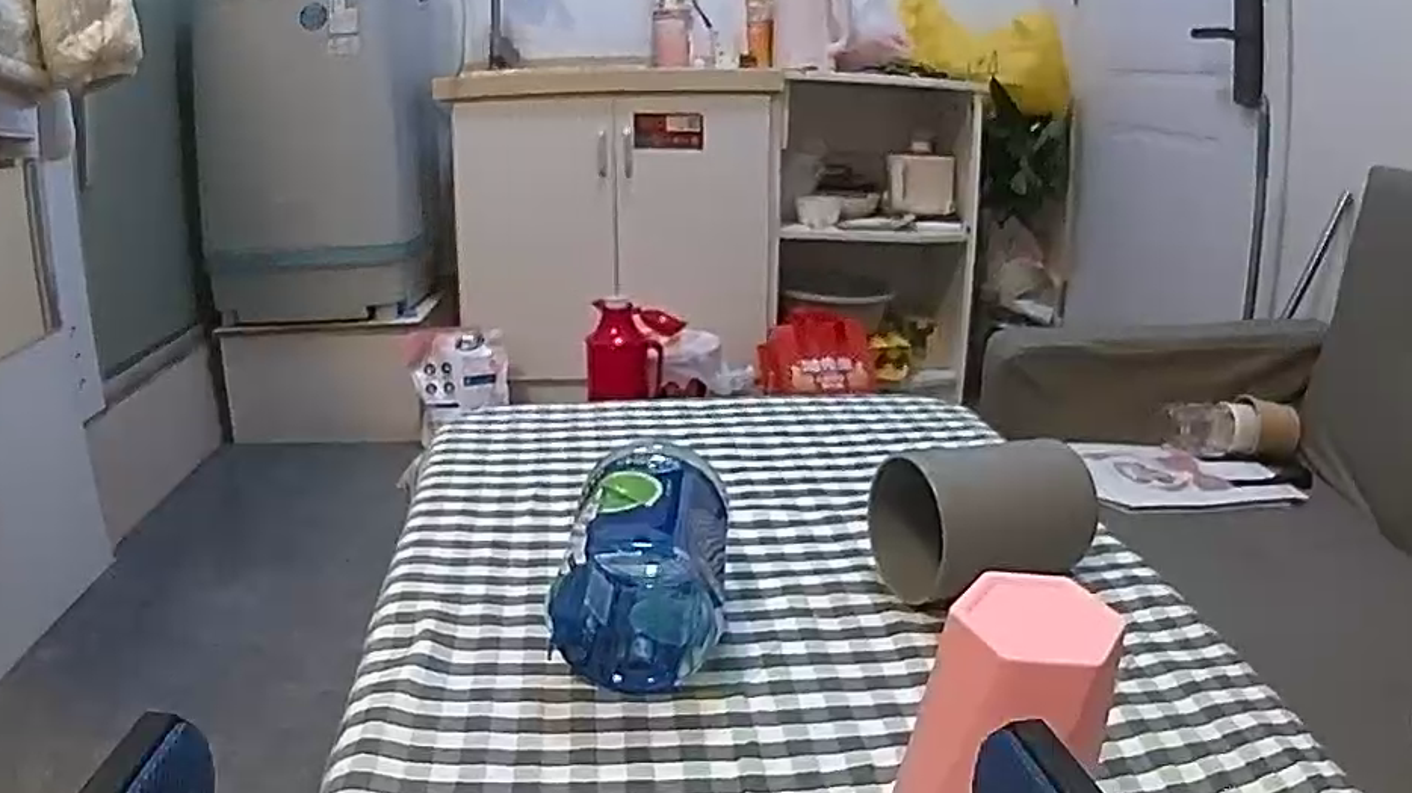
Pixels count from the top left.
Q: The pink hexagonal cup at (972, 703) stays where it is. Does the blue cup at (644, 591) need to be moved left or right to reach it?
A: Right
Q: Keeping the grey cup at (989, 518) where it is, which way must the blue cup at (644, 591) be moved to reach it, right or left?
A: Right
Q: Is the pink hexagonal cup at (972, 703) supposed to come closer to the camera or go farther from the camera to get to the blue cup at (644, 591)?
A: Farther
Q: In screen terms, is the pink hexagonal cup at (972, 703) up or down from the grey cup at (989, 518)?
A: Down
